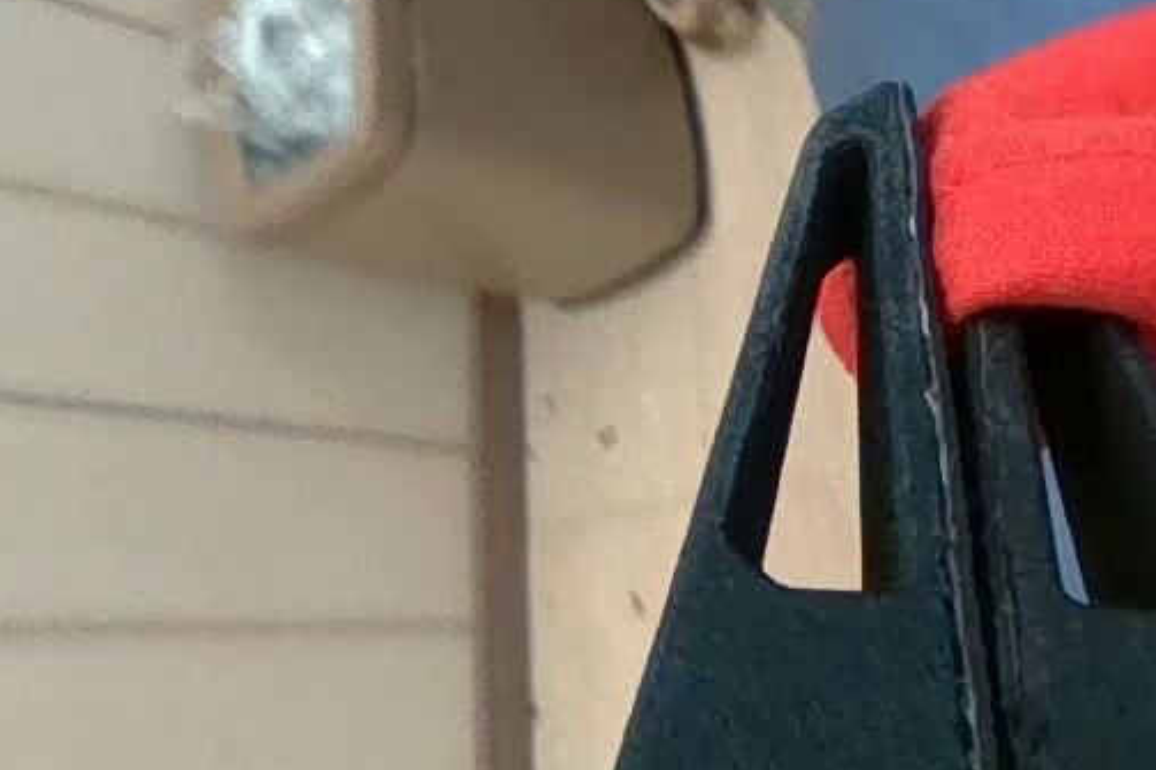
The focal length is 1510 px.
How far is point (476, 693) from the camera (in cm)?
112.3
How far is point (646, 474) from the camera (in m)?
1.148
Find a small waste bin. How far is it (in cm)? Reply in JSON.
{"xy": [447, 109], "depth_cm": 95.7}
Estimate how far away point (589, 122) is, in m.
1.065
